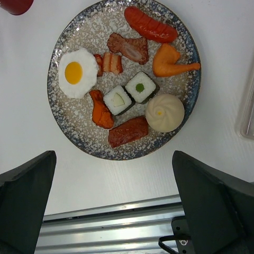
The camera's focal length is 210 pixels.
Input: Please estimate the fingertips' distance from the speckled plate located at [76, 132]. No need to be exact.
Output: 251 mm
